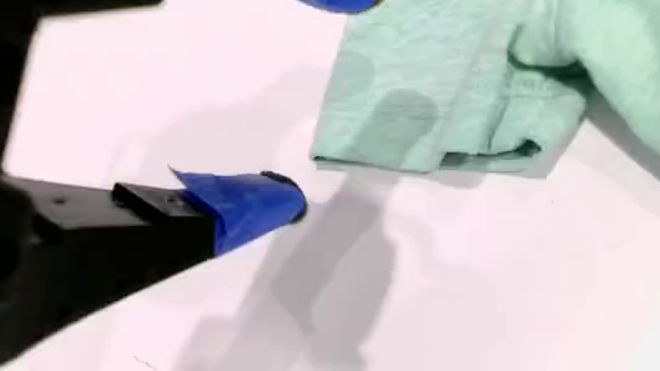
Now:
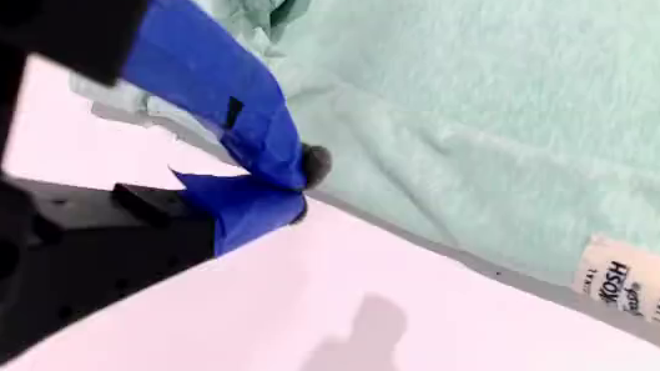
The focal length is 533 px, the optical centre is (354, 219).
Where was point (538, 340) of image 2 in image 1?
out of view
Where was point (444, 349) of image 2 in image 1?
out of view
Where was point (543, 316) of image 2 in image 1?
out of view
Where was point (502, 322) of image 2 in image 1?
out of view
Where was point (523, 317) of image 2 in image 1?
out of view
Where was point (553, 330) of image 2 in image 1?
out of view
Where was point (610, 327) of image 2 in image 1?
out of view
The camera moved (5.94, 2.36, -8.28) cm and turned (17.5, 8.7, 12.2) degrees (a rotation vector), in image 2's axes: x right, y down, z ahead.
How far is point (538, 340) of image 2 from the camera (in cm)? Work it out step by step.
Match in image 1: out of view, so can't triangulate
Depth ≈ 12.7 cm
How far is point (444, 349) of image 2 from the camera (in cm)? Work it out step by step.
Match in image 1: out of view, so can't triangulate
Depth ≈ 13.7 cm
